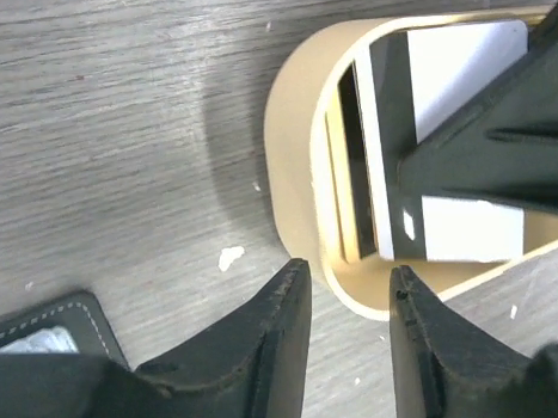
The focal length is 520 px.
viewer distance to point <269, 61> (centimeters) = 18.0
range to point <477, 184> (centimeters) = 16.6
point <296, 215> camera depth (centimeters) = 16.9
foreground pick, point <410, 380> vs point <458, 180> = point <410, 380>
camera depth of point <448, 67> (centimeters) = 15.9
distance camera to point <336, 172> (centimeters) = 20.0
